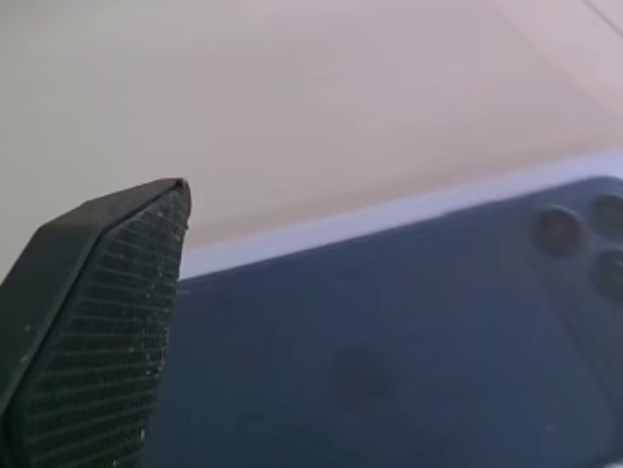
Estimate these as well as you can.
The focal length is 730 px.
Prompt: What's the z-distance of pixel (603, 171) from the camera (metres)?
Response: about 0.250m

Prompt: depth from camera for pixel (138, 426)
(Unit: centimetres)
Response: about 8.5cm

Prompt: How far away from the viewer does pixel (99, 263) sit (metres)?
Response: about 0.073m

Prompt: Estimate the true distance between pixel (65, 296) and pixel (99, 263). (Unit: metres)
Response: about 0.006m

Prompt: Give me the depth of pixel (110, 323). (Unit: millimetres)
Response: about 76mm

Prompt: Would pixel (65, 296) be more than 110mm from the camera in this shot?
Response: no

